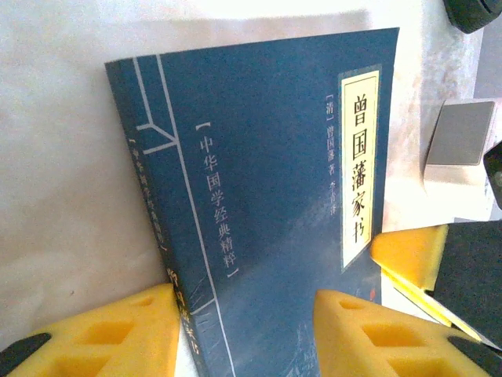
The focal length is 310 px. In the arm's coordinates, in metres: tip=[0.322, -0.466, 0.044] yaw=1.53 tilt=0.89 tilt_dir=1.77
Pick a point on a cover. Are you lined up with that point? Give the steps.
Cover: pixel (259, 204)
Going straight down, the gripper lands at: (231, 291)
Offset right in the image ≈ 0.012 m
Offset up in the image ≈ 0.027 m
Image right, in the arm's axes = (cos(yaw), sin(yaw)) = (cos(1.53), sin(1.53)) = (0.041, 0.999)
Image up, in the arm's axes = (-sin(yaw), cos(yaw)) = (-0.999, 0.041)
Move = offset right * image right + offset up * image up = 0.012 * (0.041, 0.999) + 0.027 * (-0.999, 0.041) = (-0.026, 0.013) m
Target = tip + move = (0.322, -0.466) + (-0.026, 0.013) = (0.296, -0.453) m
Distance to move = sqrt((-0.026)^2 + 0.013^2) = 0.029 m
Lined up (within 0.02 m)? 0.029 >= 0.02, so no
